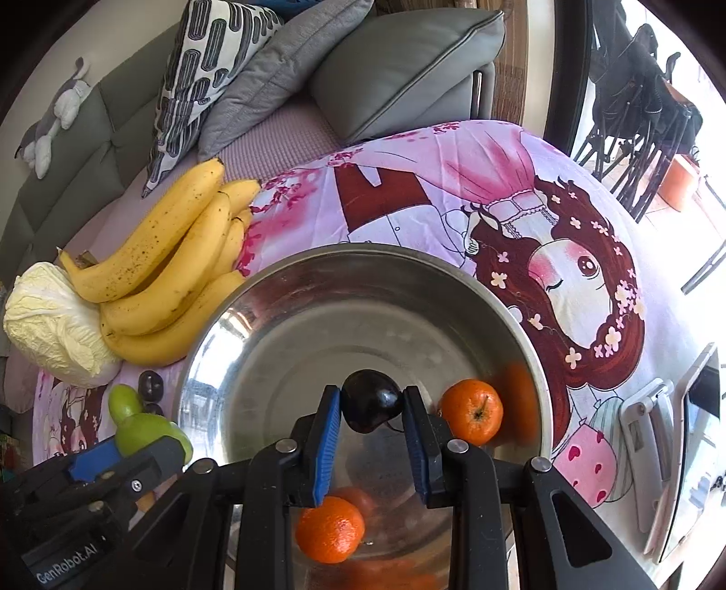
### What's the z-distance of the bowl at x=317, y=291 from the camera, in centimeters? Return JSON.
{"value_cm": 19.9}

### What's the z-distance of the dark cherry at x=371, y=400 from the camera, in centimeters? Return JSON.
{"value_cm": 11.3}

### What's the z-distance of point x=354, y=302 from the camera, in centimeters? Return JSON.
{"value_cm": 19.9}

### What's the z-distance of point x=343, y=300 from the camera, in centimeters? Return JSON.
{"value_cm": 20.0}

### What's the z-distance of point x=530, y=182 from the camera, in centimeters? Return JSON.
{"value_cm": 22.1}

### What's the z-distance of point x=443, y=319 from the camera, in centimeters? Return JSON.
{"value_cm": 17.7}

